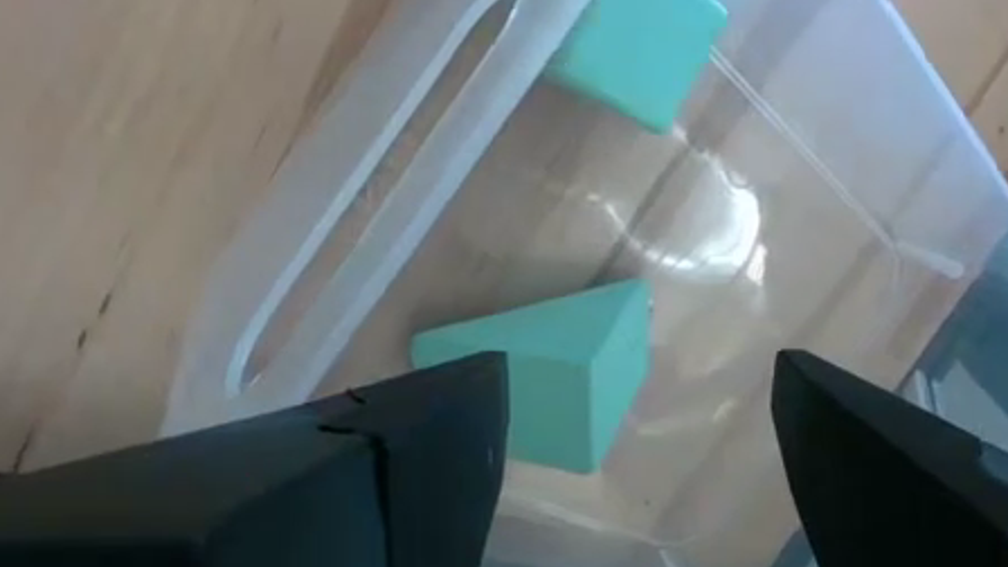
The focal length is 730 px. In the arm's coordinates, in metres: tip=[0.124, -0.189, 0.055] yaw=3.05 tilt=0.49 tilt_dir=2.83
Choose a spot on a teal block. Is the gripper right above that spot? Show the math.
Teal block: at (547, 331)
Going straight down, the gripper lands at: (487, 237)
Offset right in the image ≈ 0.007 m
Offset up in the image ≈ -0.018 m
Image right, in the arm's axes = (cos(yaw), sin(yaw)) = (cos(3.05), sin(3.05)) = (-0.996, 0.091)
Image up, in the arm's axes = (-sin(yaw), cos(yaw)) = (-0.091, -0.996)
Move = offset right * image right + offset up * image up = 0.007 * (-0.996, 0.091) + (-0.018) * (-0.091, -0.996) = (-0.005, 0.019) m
Target = tip + move = (0.124, -0.189) + (-0.005, 0.019) = (0.119, -0.170) m
Length of the move = sqrt((-0.005)^2 + 0.019^2) = 0.01965 m
Lined up (within 0.02 m)? 0.01965 < 0.02, so yes
